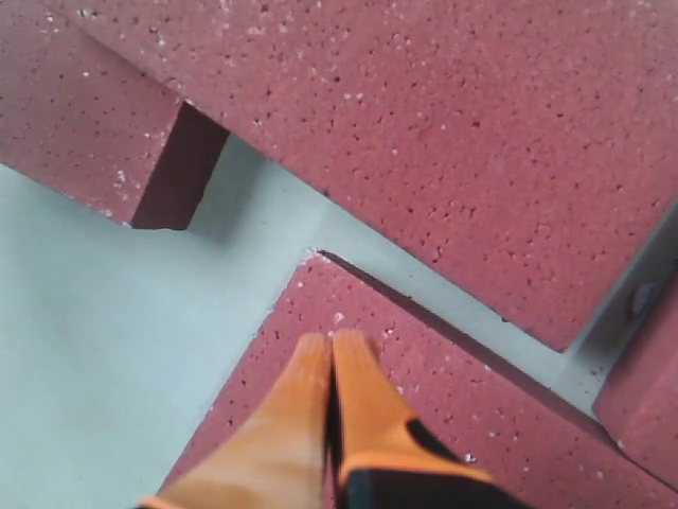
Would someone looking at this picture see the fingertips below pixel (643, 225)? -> Yes.
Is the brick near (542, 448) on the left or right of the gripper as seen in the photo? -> Hmm, right.
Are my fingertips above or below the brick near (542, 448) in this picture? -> The fingertips appear above the brick near (542, 448) in the picture.
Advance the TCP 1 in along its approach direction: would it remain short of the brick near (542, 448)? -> Yes
